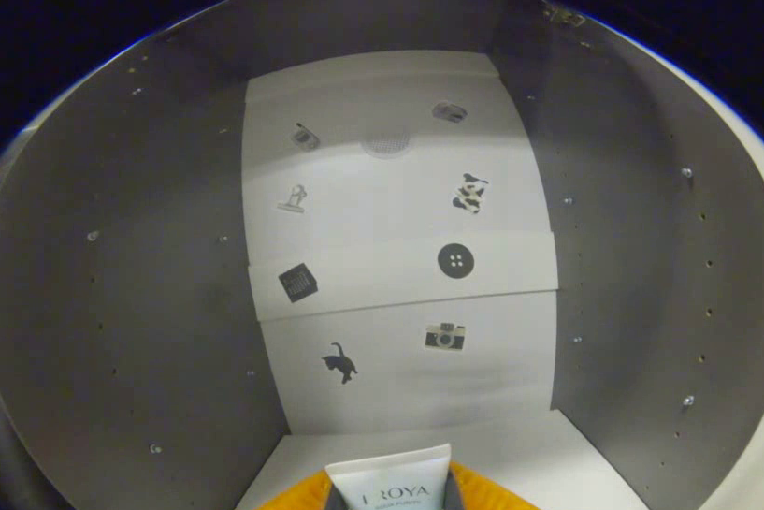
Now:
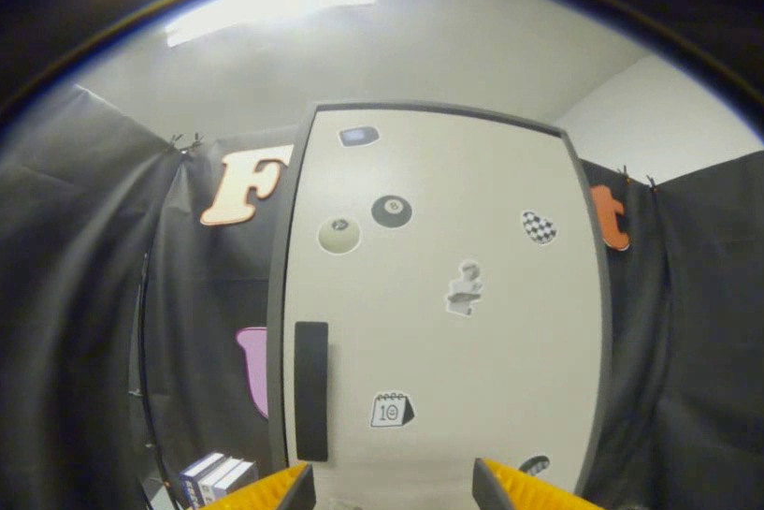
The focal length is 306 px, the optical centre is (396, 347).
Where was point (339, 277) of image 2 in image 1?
out of view
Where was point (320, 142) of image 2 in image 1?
out of view
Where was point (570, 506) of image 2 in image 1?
on the gripper
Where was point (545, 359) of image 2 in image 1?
out of view
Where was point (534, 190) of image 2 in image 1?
out of view
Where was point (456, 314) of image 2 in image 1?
out of view
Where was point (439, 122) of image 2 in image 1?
out of view
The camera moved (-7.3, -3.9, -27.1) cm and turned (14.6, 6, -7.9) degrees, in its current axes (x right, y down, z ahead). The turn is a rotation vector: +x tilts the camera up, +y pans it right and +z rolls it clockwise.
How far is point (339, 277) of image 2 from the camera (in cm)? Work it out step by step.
Match in image 1: out of view, so can't triangulate
Estimated depth: about 28.7 cm
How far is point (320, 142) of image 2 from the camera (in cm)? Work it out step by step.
Match in image 1: out of view, so can't triangulate
Estimated depth: about 28.6 cm
